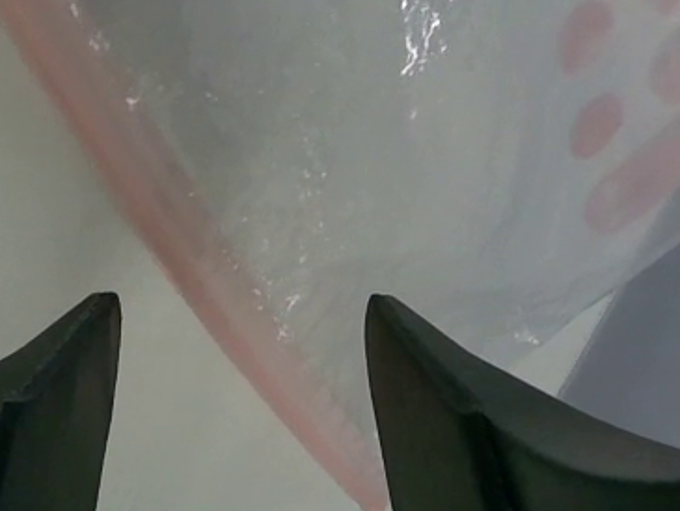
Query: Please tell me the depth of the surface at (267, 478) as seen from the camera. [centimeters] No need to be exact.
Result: Somewhere near 27 cm.
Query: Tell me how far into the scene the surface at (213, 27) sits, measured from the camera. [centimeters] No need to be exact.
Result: Approximately 18 cm.
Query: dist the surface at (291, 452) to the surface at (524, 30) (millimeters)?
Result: That's roughly 168 mm.
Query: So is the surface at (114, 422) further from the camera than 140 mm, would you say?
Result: Yes.
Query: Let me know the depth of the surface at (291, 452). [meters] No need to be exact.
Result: Around 0.27 m.
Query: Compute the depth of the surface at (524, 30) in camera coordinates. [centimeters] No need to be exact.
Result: I'd estimate 24 cm.
